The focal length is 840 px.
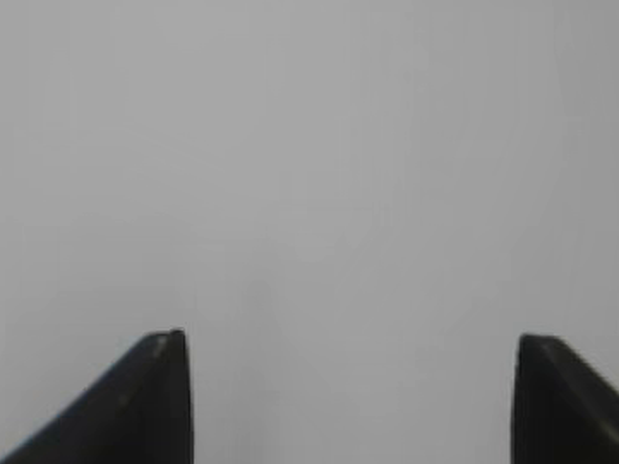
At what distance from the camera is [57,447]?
0.295 feet

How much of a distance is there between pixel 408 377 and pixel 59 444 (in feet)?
0.932

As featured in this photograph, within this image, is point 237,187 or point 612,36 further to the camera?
point 612,36

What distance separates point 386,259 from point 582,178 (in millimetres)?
127

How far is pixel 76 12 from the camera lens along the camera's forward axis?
1.587 ft

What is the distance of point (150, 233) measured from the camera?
15.45 inches

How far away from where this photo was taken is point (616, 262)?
0.417m

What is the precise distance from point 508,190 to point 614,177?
2.51 inches

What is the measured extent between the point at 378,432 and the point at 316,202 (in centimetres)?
12.1

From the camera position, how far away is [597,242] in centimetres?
42.4

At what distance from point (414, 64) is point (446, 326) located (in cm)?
18.1

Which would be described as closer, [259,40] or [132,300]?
[132,300]

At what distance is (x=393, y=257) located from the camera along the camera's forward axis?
40.1cm

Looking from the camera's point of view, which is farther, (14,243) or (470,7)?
(470,7)

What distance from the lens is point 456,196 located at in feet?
1.414

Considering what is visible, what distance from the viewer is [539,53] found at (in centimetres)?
51.3

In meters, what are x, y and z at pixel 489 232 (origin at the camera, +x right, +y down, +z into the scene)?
(0.090, 0.000, 0.419)

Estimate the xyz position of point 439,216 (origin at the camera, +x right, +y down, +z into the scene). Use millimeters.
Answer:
(65, -8, 421)

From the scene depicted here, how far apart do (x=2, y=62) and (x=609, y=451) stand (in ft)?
1.402

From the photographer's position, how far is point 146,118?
17.22 inches

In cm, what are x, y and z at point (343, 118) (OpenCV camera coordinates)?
(1.9, -6.2, 45.6)
